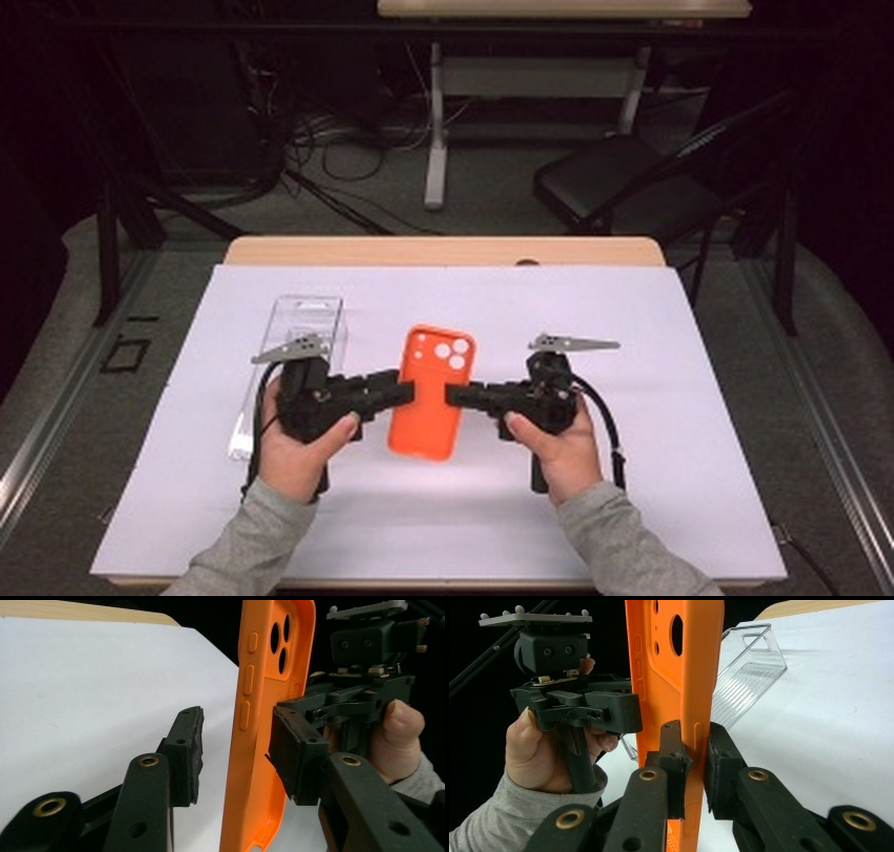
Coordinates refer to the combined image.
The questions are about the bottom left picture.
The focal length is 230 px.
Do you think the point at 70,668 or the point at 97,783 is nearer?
the point at 97,783

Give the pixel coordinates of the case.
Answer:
(262, 705)

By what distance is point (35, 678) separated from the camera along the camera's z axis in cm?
25.2

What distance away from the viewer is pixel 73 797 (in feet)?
0.201

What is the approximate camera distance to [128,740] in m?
0.260

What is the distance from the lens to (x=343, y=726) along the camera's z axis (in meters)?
0.174

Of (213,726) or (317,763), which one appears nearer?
(317,763)

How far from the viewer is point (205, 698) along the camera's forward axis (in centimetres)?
40.0

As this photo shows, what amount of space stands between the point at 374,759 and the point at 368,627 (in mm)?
129

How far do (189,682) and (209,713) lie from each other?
76 millimetres

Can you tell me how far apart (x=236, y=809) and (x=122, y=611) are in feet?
1.788

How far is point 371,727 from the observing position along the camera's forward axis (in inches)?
8.33

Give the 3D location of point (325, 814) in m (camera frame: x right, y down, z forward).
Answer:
(0.031, 0.027, 0.068)

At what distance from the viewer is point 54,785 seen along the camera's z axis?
0.630 ft

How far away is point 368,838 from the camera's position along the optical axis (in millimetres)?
46

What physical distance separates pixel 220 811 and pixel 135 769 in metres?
0.207

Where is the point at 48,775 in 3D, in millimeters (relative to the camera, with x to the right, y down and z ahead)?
(-150, 42, 194)

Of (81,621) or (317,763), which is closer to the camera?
(317,763)
